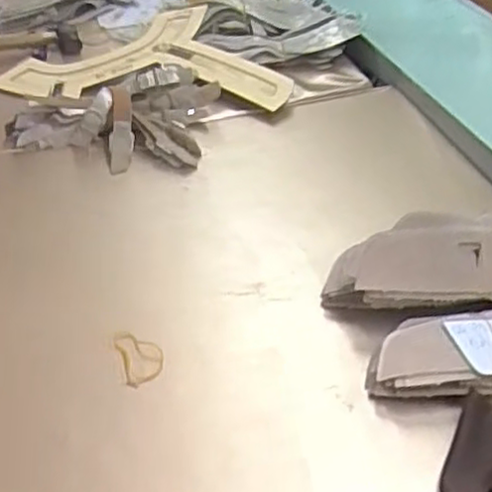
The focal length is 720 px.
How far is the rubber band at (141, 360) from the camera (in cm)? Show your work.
Endpoints: (133, 335), (133, 388)
Actual span ≈ 4.1 cm
Span in pixels = 388 - 335 = 53 px
Distance = focal length · actual span / span in pixels = 720 · 4.1 / 53 = 55.7 cm
